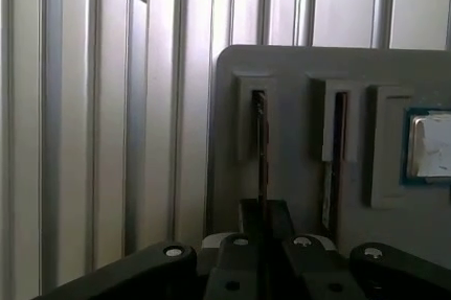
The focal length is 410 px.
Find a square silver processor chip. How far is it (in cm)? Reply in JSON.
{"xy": [442, 136], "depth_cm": 18.8}
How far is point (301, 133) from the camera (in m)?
0.195
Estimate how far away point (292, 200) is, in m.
0.199
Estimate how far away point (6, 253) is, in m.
0.200
